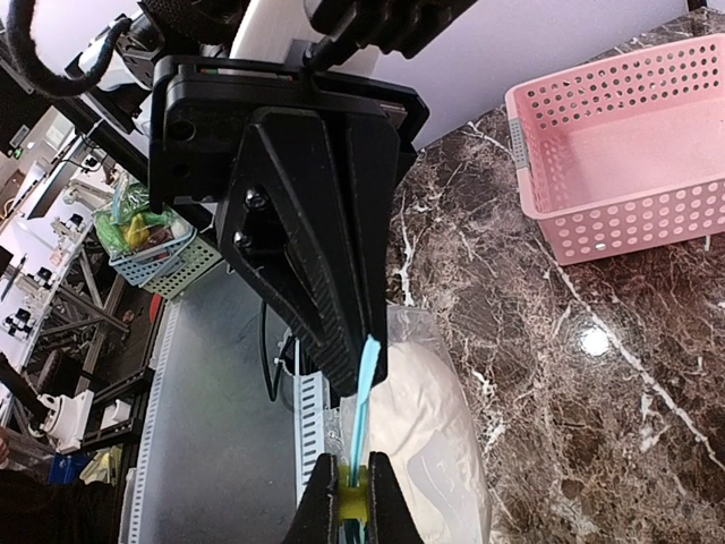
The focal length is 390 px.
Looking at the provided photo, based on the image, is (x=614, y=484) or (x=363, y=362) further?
(x=614, y=484)

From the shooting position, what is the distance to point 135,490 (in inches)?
19.95

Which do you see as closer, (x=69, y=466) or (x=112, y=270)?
(x=69, y=466)

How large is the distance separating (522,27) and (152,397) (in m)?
0.888

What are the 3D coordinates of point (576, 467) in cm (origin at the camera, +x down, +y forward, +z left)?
(14.3, 22.8, -16.5)

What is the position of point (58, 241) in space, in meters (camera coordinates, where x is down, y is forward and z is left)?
(-0.290, 2.951, 2.781)

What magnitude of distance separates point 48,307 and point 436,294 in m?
3.138

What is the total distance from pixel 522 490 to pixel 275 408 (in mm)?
295

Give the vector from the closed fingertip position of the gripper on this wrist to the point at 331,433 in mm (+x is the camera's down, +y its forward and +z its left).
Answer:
(112, 279, 21)

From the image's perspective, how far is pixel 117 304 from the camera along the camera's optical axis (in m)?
3.219

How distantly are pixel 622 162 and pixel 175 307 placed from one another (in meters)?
0.824

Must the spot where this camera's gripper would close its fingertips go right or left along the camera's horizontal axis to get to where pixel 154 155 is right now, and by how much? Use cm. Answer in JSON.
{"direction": "left", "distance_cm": 6.3}

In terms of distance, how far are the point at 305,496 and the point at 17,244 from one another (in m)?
3.907

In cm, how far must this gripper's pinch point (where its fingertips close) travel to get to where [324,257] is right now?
5.6

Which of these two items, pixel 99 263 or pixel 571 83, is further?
pixel 99 263

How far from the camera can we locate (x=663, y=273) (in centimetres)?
25.9

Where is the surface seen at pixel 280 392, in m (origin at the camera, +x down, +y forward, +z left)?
(0.145, 0.450, 0.086)

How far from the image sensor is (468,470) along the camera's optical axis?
146mm

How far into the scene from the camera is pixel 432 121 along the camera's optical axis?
575 mm

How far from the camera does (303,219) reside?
98 mm

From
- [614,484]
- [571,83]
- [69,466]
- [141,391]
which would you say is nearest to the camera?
[614,484]

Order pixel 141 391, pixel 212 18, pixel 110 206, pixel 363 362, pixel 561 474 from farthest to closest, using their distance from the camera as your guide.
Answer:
pixel 110 206
pixel 141 391
pixel 561 474
pixel 212 18
pixel 363 362

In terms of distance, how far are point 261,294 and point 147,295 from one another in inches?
135.91

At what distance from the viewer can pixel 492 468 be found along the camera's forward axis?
266 mm

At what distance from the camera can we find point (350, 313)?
9.9cm

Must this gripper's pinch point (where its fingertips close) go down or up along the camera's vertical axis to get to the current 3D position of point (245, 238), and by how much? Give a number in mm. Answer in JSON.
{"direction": "up", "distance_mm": 63}

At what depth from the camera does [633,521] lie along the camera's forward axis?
0.585 feet
